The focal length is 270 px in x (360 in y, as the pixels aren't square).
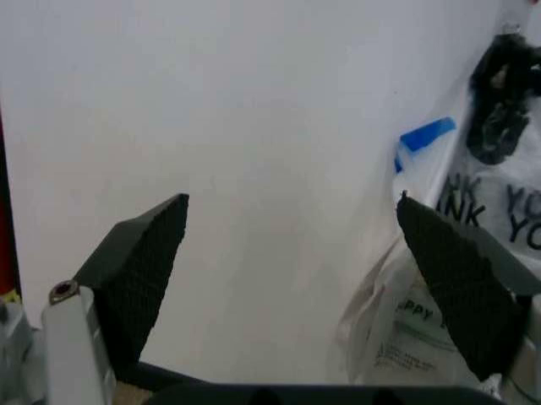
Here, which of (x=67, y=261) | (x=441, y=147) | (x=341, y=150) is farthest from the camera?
(x=67, y=261)

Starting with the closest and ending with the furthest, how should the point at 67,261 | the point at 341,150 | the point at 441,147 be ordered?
the point at 441,147, the point at 341,150, the point at 67,261

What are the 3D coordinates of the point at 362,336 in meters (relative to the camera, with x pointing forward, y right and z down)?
(0.474, 0.162, 0.174)

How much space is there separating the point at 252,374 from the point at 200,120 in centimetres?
38.8

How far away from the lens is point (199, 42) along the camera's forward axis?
42.3 cm

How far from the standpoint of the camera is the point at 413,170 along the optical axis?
37.2cm

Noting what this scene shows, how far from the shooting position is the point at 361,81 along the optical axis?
1.357ft

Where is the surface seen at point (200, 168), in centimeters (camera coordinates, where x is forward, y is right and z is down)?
(46.8, -11.6, -4.4)

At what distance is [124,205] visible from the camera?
0.50 meters

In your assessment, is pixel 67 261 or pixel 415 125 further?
pixel 67 261

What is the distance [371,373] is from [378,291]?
0.17 meters

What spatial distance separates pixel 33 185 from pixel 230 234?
1.238 ft

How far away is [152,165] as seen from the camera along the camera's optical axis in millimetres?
476

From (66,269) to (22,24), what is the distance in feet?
1.09

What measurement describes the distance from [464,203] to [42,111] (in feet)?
2.30

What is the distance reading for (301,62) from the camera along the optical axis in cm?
41.6

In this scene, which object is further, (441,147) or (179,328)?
(179,328)

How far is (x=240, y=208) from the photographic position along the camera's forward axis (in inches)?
18.82

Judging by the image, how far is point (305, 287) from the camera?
500 mm

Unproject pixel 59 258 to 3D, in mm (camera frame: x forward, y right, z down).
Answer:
(540, -416, 84)

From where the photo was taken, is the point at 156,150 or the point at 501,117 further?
the point at 156,150

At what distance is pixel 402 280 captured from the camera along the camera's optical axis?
0.45 metres

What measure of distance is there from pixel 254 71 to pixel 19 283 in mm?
590
